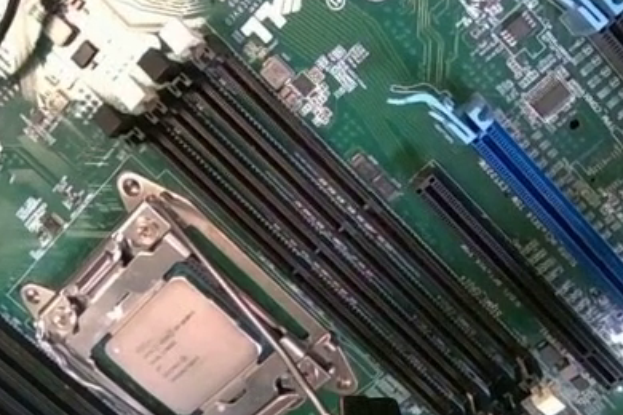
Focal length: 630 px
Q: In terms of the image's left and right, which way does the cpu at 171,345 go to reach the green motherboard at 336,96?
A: right
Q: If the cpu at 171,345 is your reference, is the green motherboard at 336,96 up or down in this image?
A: up
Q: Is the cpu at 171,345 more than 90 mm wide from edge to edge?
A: No.
